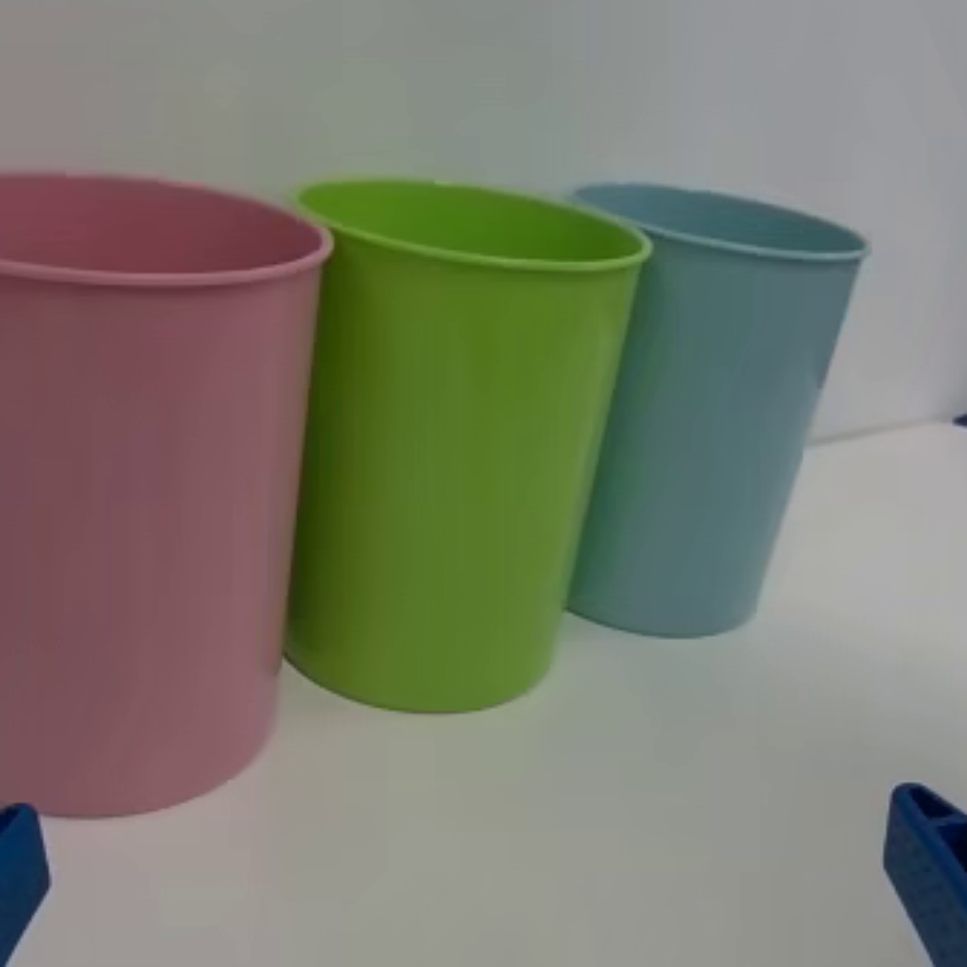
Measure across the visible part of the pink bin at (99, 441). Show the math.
Real span ≈ 26.5 cm
Edge pixels: (64, 814), (102, 179)
Span in pixels = √((102 − 64)² + (814 − 179)²) = 636 px
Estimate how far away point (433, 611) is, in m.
0.52
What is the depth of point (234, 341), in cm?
38.5
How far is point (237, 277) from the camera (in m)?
0.38
